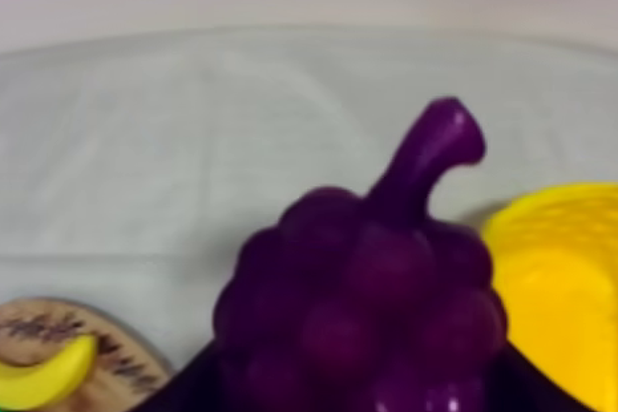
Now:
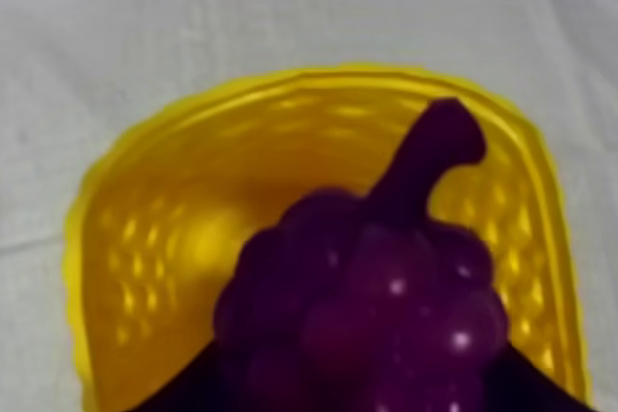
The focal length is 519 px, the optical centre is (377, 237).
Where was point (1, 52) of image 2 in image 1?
[317, 100]
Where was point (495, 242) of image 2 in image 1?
out of view
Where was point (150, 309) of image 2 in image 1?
hidden
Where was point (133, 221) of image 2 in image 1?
hidden
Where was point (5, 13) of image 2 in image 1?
[321, 68]
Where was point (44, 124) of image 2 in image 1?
[358, 170]
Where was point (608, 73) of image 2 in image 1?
out of view
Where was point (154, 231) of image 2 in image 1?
hidden
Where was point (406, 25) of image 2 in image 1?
out of view
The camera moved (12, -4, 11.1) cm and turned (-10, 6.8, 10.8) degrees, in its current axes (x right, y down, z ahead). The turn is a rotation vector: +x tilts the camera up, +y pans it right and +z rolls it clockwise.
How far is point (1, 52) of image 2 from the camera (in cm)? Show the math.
Same point in image 1: (317, 100)
Lens distortion: too large to triangulate
Estimated depth ≈ 24.5 cm
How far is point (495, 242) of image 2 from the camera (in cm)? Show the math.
Same point in image 1: out of view, so can't triangulate
Estimated depth ≈ 22.5 cm
